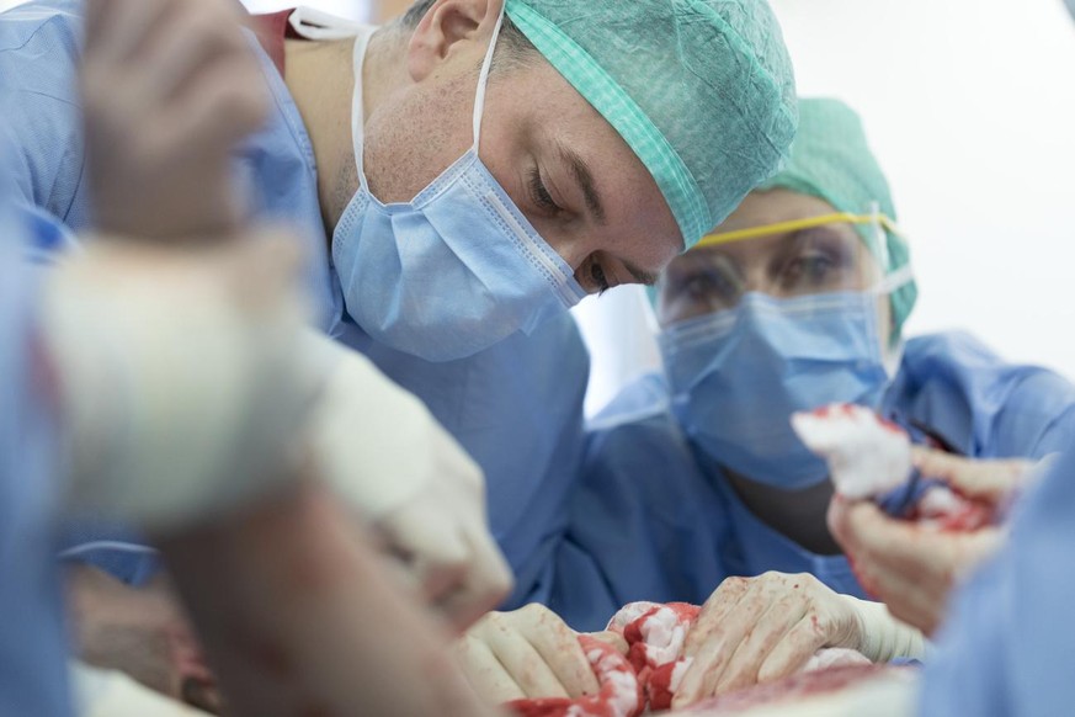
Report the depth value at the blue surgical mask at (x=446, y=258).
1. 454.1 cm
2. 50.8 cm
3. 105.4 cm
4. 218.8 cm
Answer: 3
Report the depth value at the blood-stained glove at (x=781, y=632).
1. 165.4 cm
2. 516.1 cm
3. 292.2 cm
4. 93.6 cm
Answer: 4
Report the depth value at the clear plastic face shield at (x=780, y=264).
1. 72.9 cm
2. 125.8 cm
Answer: 2
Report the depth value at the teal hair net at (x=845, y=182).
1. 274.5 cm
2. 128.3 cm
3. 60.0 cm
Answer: 2
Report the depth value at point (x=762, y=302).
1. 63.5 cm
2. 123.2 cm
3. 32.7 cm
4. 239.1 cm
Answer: 2
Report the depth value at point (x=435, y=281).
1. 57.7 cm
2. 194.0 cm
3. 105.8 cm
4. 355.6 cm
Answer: 3
